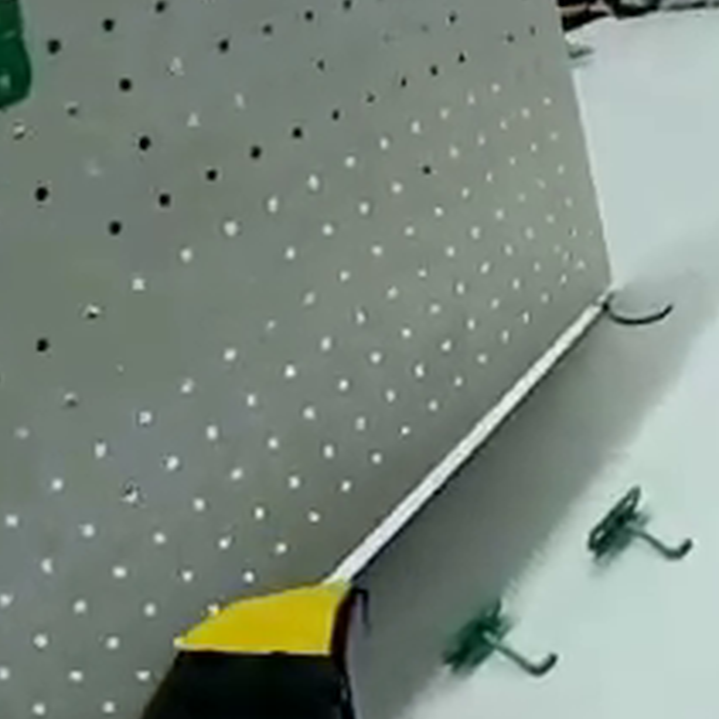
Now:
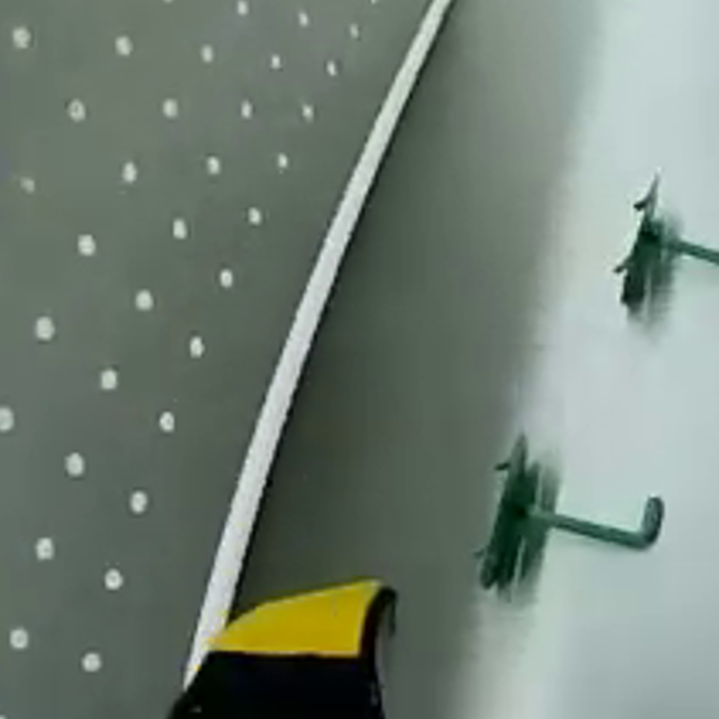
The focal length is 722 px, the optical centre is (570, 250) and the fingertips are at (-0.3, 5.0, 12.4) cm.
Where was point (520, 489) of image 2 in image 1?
[488, 621]
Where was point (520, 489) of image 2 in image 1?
[488, 621]
